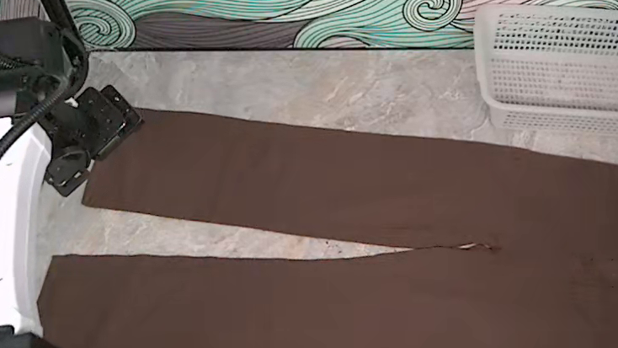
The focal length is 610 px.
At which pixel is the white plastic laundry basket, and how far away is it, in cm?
(540, 72), 121.6 cm
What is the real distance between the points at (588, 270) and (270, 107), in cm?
61.5
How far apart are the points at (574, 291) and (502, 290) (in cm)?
10.9
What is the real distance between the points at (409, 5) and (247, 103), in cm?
37.5
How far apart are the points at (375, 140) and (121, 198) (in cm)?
45.0
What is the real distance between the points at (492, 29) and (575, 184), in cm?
34.5
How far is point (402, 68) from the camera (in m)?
1.236
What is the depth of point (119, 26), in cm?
125.2
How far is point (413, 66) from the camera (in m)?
1.235
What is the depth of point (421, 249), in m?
0.964
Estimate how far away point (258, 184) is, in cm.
103.8
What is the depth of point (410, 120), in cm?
114.1
